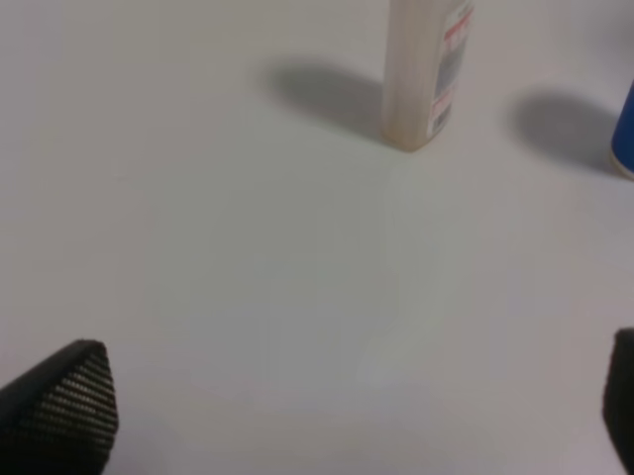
the point at (155,362) z-depth: 335 millimetres
the bottle at (427,68) observed depth: 391 millimetres
the point at (364,106) camera depth: 483 millimetres
the point at (232,78) distance from lens: 502 millimetres
the point at (373,338) depth estimate: 348 millimetres
